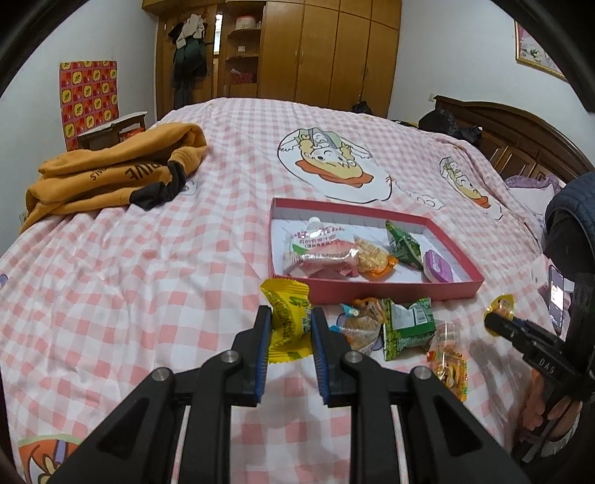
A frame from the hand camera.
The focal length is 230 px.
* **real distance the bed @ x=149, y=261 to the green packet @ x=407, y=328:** 28.2 cm
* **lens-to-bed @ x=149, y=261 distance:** 23.4 cm
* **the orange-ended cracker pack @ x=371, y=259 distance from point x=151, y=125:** 343.1 cm
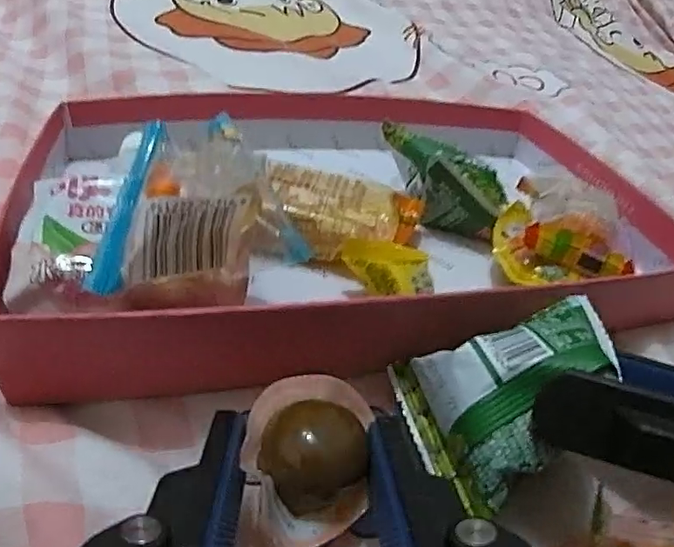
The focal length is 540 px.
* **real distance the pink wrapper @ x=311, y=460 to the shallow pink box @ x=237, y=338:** 4.0 cm
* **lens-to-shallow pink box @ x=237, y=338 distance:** 13.3 cm
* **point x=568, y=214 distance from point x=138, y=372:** 16.5 cm
